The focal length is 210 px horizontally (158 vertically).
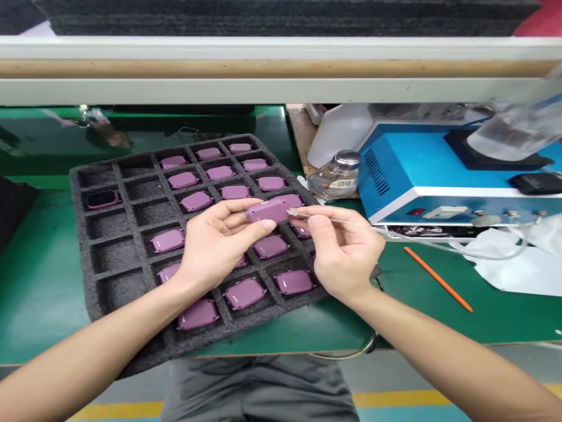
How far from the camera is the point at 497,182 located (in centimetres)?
30.3

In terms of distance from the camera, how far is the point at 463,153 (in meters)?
0.328

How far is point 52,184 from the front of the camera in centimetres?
36.5

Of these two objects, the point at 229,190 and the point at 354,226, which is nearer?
the point at 354,226

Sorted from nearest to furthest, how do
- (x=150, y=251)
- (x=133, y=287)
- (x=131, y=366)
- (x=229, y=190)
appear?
(x=131, y=366)
(x=133, y=287)
(x=150, y=251)
(x=229, y=190)

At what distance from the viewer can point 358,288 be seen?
227 mm

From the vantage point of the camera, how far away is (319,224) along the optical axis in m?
0.223

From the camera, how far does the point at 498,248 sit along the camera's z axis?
0.376 m

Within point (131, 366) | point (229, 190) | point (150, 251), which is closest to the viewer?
point (131, 366)

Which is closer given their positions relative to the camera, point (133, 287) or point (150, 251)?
point (133, 287)

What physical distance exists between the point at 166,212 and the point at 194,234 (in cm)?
17.1

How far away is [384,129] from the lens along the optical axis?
0.353 metres

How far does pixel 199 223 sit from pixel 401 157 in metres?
0.286

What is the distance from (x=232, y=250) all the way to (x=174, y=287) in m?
0.072

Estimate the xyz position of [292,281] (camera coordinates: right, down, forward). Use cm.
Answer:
(1.5, 12.4, 28.0)

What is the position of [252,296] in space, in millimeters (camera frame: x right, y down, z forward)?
(-37, 145, 263)

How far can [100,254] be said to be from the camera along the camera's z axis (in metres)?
0.274

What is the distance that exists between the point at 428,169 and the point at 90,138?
1663 millimetres

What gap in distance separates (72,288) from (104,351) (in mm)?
180

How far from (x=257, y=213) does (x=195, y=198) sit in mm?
168

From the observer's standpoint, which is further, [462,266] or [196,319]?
[462,266]

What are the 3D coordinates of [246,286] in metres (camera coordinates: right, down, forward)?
(-0.046, 0.131, 0.270)

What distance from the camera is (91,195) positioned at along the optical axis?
1.074 feet
